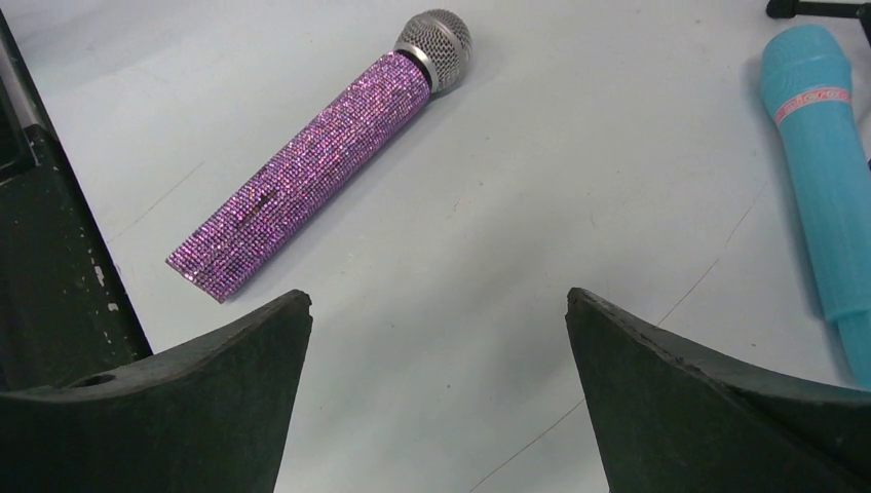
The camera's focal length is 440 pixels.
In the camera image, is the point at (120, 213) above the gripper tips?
Yes.
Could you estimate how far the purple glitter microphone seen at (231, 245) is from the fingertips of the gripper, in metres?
About 0.13 m.
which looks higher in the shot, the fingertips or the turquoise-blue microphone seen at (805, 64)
The turquoise-blue microphone seen at (805, 64).
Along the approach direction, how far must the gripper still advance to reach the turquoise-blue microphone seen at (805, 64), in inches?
About 7 in.
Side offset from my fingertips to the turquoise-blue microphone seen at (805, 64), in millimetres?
230 mm to the right.
